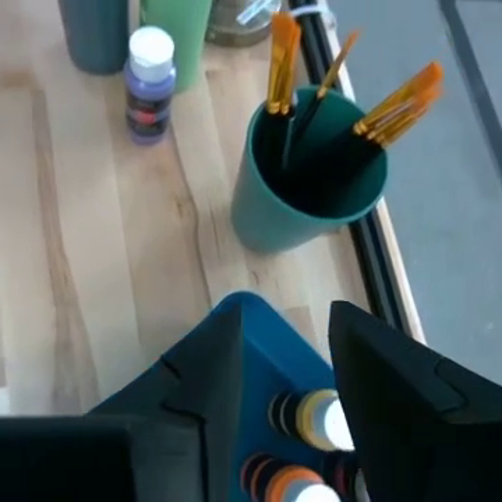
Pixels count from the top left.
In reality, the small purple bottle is 3 cm wide.
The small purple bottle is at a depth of 28 cm.
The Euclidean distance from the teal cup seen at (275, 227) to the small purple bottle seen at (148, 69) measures 13 cm.
